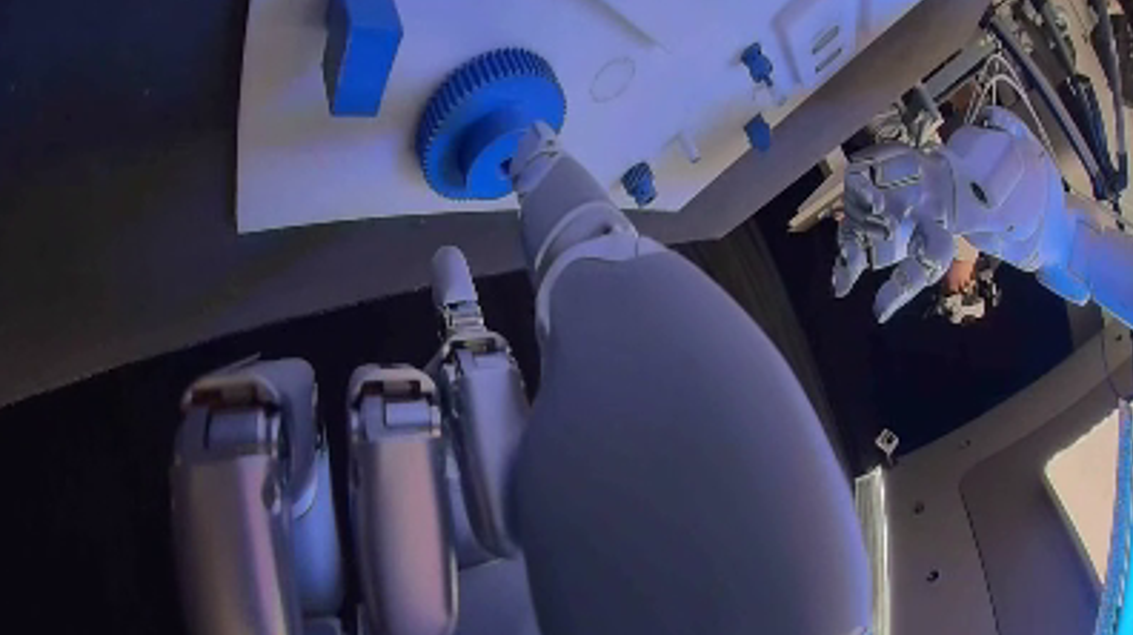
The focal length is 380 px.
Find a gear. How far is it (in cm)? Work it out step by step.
Pixel: (484, 118)
Edges: (434, 192), (537, 54)
Size in the image = √((537 − 434)² + (192 − 54)²) = 172 px
True size ≈ 5.6 cm
Distance = focal length × true size ÷ size in the image = 380 × 5.6 ÷ 172 = 12.4 cm
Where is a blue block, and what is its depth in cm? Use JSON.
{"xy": [359, 38], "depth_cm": 6.5}
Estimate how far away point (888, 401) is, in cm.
195.3
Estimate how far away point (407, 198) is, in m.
0.162
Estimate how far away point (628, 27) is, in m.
0.135
